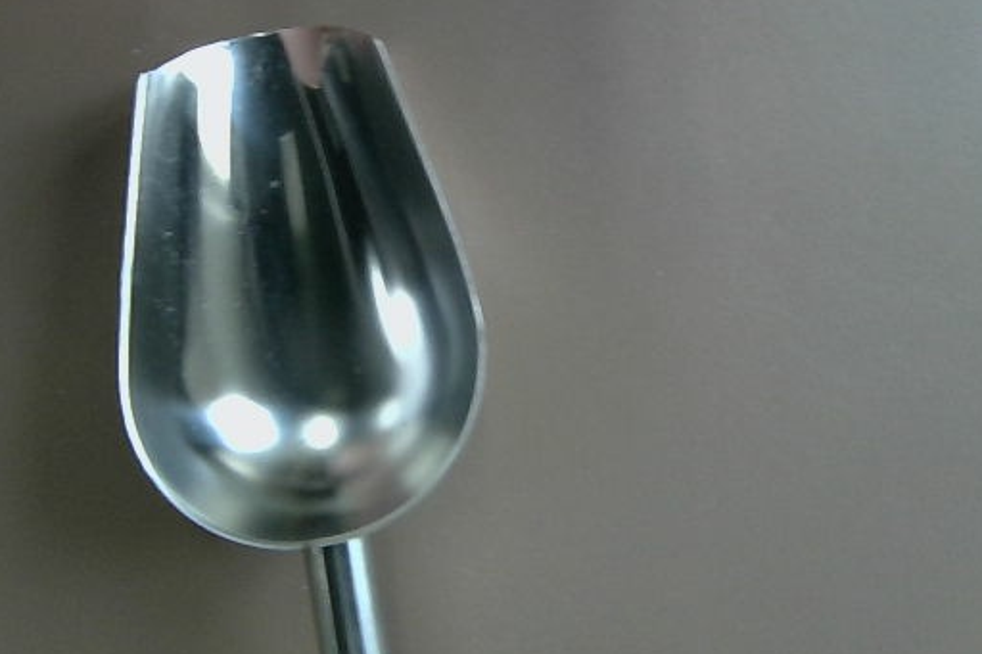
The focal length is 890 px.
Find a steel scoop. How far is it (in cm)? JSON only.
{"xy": [302, 323], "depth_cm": 24.9}
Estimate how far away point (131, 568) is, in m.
0.28
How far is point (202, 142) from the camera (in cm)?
25.1
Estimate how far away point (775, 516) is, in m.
0.28
